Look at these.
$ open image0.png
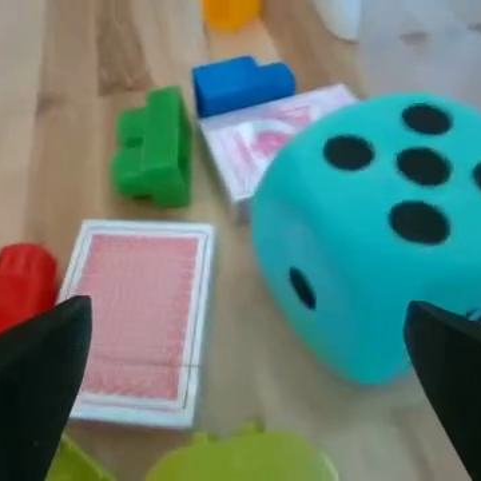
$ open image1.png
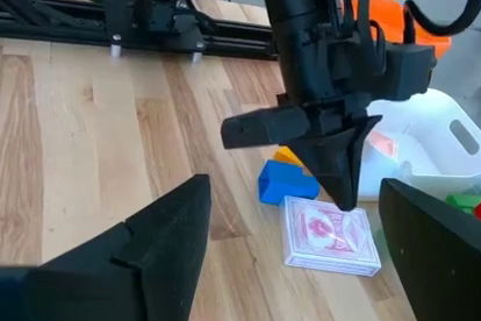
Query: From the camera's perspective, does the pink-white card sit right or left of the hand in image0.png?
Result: Left.
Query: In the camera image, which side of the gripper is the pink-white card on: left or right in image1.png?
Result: Right.
